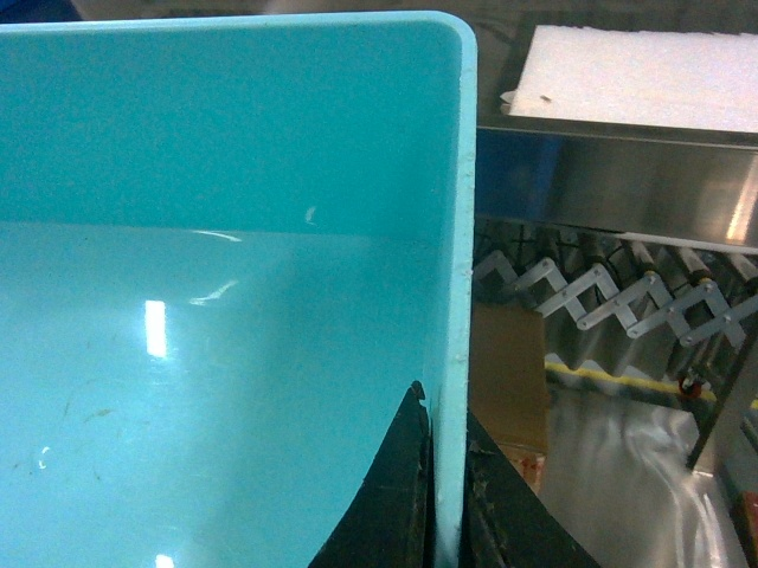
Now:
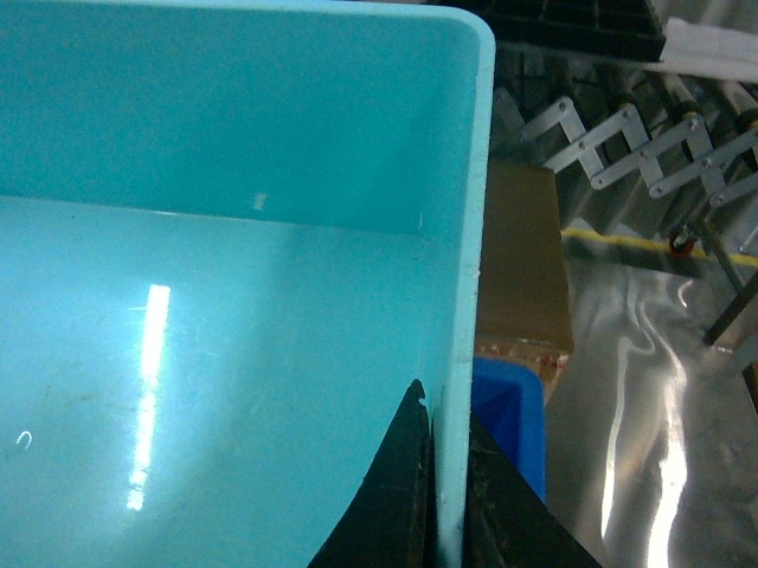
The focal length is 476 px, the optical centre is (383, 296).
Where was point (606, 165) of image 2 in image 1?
[588, 310]
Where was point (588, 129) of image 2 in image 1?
[569, 282]
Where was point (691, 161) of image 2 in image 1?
[657, 309]
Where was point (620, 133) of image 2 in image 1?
[594, 285]
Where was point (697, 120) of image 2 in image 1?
[654, 276]
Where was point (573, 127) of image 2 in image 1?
[557, 280]
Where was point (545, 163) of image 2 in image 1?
[536, 308]
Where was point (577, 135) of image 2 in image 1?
[561, 286]
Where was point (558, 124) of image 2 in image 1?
[544, 278]
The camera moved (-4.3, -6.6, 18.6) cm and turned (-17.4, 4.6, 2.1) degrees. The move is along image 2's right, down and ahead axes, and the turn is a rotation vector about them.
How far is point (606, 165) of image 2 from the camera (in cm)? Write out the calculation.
In image 1: (588, 310)
Lens distortion: small
Corrected for the turn = (588, 310) rotated by (17.4, -4.6, -2.1) degrees = (549, 157)
Parallax in x = 549 - 606 = -57 px
Pixels from centre = 549 - 383 = 166 px
Depth = (focal length × move right - pixels from centre × move ahead) / parallax = (476 × (-4.3) - 166 × 18.6) / (-57) = (-2046.8 - 3087.6) / (-57) = -5134.4 / (-57) = 90.1 cm
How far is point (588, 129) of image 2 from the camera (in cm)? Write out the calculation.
In image 1: (569, 282)
Lens distortion: small
Corrected for the turn = (569, 282) rotated by (17.4, -4.6, -2.1) degrees = (532, 127)
Parallax in x = 532 - 588 = -56 px
Pixels from centre = 532 - 383 = 149 px
Depth = (focal length × move right - pixels from centre × move ahead) / parallax = (476 × (-4.3) - 149 × 18.6) / (-56) = (-2046.8 - 2771.4) / (-56) = -4818.2 / (-56) = 86.0 cm
